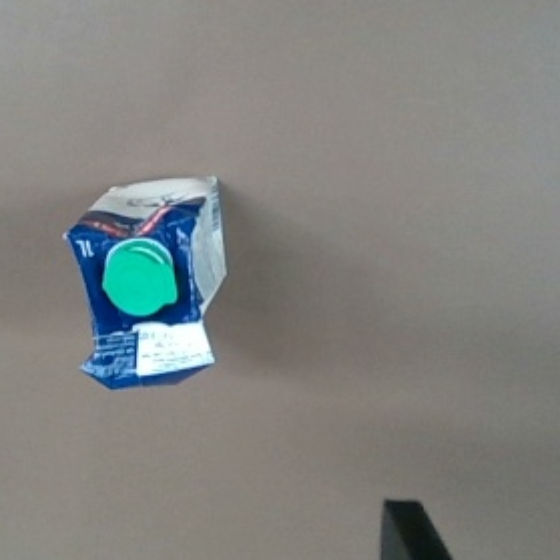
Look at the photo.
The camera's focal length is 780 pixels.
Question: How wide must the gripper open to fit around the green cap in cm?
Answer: I'd put it at 3.2 centimetres.

